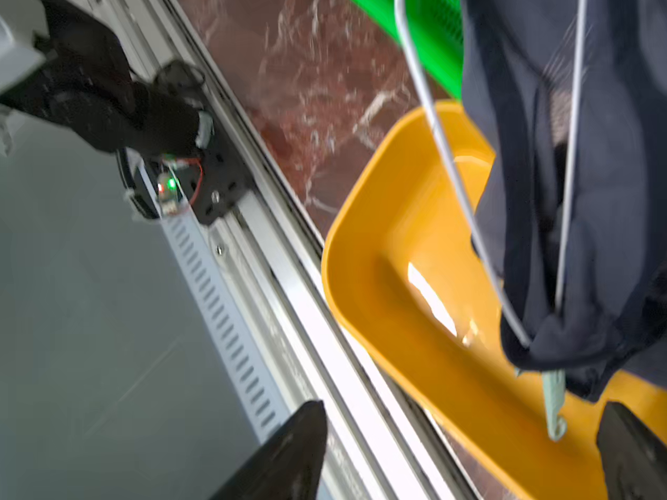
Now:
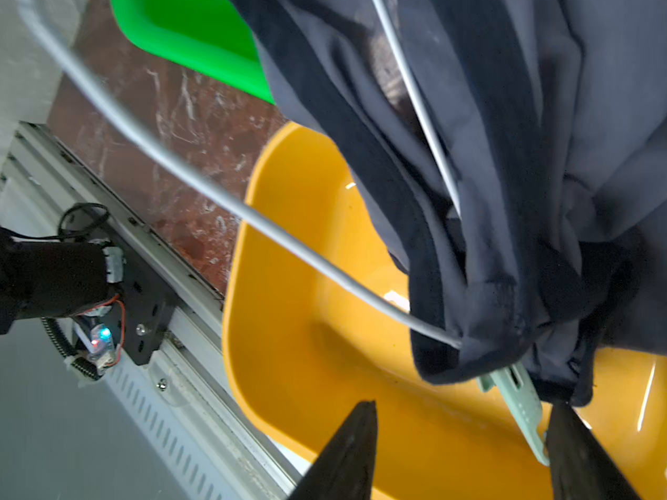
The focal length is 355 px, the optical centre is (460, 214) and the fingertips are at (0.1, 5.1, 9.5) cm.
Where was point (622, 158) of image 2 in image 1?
out of view
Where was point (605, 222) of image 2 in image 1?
[661, 287]
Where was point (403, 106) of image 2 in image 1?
[559, 149]
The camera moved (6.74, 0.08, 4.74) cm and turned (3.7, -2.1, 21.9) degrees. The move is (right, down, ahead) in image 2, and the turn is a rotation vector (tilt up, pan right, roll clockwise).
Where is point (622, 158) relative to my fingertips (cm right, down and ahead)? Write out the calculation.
In image 1: out of view, so can't triangulate
Estimated depth ≈ 11.3 cm
Right of the camera ≈ 5.2 cm
Down from the camera ≈ -1.6 cm
From the fingertips = (right, down, depth) − fingertips = (5.2, -1.6, 11.3) − (0.1, 5.1, 9.5) = (5.1, -6.7, 1.8) cm
Is that point where the fingertips would close? no
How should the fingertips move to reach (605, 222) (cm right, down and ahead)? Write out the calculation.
In image 1: (661, 287)
Lens distortion: small
Without the rotation = (661, 287) rotated by (-3.7, 2.1, -21.9) degrees = (698, 227)
Parallax in x = 698 − 605 = 93 px
Pixels from centre = 698 − 460 = 238 px
Depth = (focal length × move right − pixels from centre × move ahead) ÷ parallax = (355 × 6.74 − 238 × 4.74) ÷ 93 = (2392.7 − 1128.12) ÷ 93 = 1264.58 ÷ 93 = 13.6 cm
Right of the camera = (x − centre x) × depth ÷ focal length = (605 − 460) × 13.6 ÷ 355 = 5.6 cm
Down from the camera = (y − centre y) × depth ÷ focal length = (222 − 214) × 13.6 ÷ 355 = 0.3 cm
From the fingertips = (right, down, depth) − fingertips = (5.6, 0.3, 13.6) − (0.1, 5.1, 9.5) = (5.5, -4.8, 4.1) cm
Is that point where the fingertips would close? no
